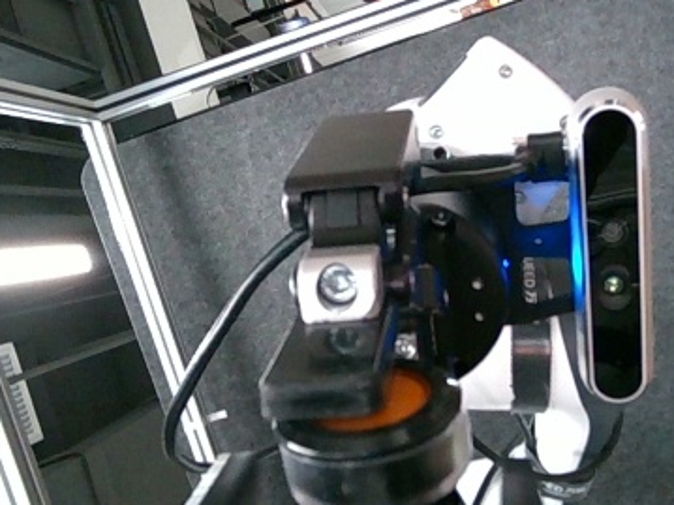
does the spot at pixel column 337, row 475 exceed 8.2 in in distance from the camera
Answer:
No
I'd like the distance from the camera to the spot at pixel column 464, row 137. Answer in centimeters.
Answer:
Approximately 29.3 cm
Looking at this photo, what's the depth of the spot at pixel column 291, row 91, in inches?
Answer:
Approximately 59.3 in
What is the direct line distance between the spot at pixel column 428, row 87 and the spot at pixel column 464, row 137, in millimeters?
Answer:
Approximately 1179 mm
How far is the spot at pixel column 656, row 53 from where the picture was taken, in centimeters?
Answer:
Approximately 130.6 cm
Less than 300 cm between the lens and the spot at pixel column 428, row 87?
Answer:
Yes
